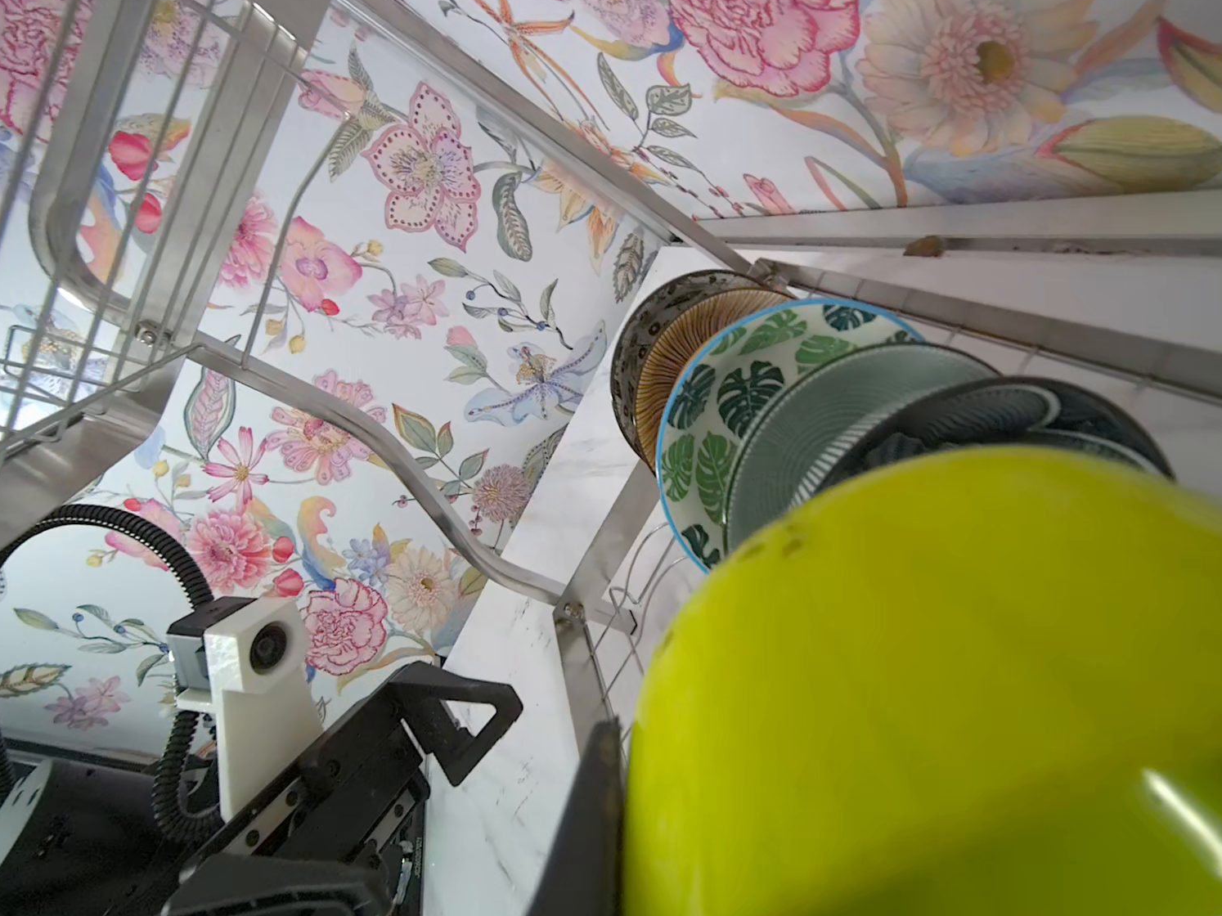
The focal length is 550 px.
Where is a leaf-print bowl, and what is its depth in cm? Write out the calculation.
Pixel: (795, 337)
Edges: (663, 505), (849, 302)
Span in pixels = √((849 − 663)² + (505 − 302)²) = 275 px
Actual span ≈ 10.3 cm
Depth = focal length × actual span / span in pixels = 550 × 10.3 / 275 = 20.6 cm
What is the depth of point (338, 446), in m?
0.768
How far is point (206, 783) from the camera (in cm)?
26.5
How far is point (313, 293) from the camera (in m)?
0.700
